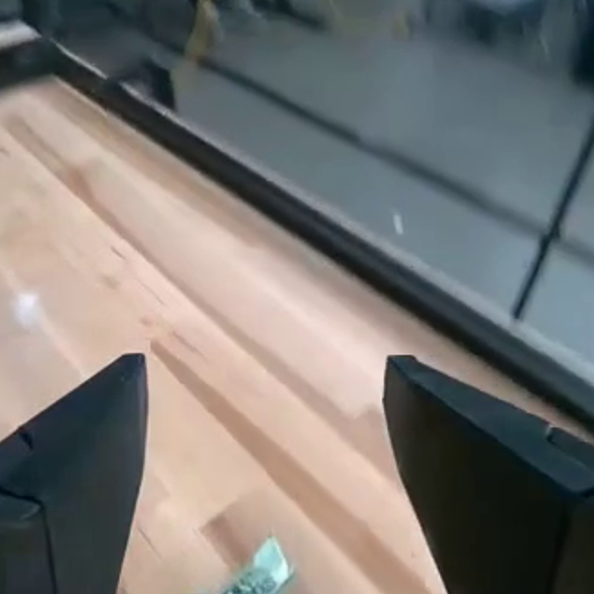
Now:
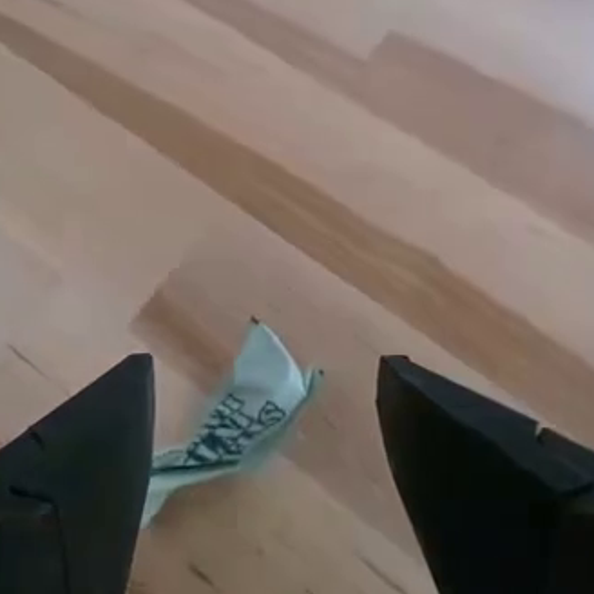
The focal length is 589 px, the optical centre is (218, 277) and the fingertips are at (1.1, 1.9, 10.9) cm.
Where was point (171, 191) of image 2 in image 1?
[238, 463]
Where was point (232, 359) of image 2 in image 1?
[253, 554]
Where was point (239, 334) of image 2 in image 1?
[259, 541]
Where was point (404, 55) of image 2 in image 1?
[373, 420]
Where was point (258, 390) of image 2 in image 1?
[264, 572]
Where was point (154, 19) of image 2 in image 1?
[247, 372]
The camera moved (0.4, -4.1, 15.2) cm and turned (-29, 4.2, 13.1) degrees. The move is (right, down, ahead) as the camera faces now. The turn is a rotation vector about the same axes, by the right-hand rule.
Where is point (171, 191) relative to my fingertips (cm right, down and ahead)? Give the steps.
Same point in image 1: (238, 463)
Lens distortion: small, but the shift is too small to rely on once the turn is undone
Estimated depth ≈ 16.1 cm
Right of the camera = (x - centre x) * depth / focal length = (171 - 218) * 16.1 / 589 = -1.3 cm
Down from the camera = (y - centre y) * depth / focal length = (191 - 277) * 16.1 / 589 = -2.4 cm
Offset = (right, down, depth) - fingertips = (-1.3, -2.4, 16.1) - (1.1, 1.9, 10.9) = (-2.4, -4.3, 5.2) cm
Between the fingers? no
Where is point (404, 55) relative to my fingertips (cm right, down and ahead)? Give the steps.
Same point in image 1: (373, 420)
Lens distortion: small
Without the rotation = (373, 420) rotated by (29, -4.2, -13.1) degrees = (323, 83)
Disparity in x = 323 - 404 = -81 px
Pixels from centre = 323 - 218 = 105 px
Depth = (focal length * move right - pixels from centre * move ahead) / disparity = (589 * 0.4 - 105 * 15.2) / (-81) = (235.6 - 1596) / (-81) = -1360.4 / (-81) = 16.8 cm
Right of the camera = (x - centre x) * depth / focal length = (404 - 218) * 16.8 / 589 = 5.3 cm
Down from the camera = (y - centre y) * depth / focal length = (55 - 277) * 16.8 / 589 = -6.3 cm
Offset = (right, down, depth) - fingertips = (5.3, -6.3, 16.8) - (1.1, 1.9, 10.9) = (4.2, -8.2, 5.9) cm
Between the fingers? no
